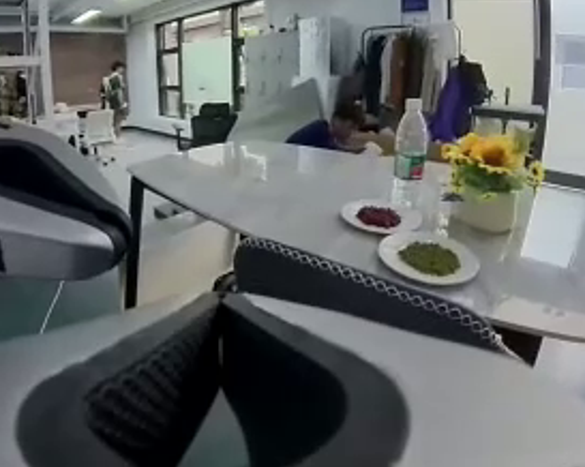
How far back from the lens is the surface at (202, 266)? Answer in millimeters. 1518 millimeters from the camera.
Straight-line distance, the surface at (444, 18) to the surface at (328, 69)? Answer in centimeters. Approximately 134.9 centimeters.
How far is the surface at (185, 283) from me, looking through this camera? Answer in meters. Its depth is about 1.467 meters.
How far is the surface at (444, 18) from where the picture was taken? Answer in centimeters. 277.6 centimeters or so.
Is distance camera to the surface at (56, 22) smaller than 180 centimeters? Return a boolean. False
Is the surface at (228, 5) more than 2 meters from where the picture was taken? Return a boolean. True
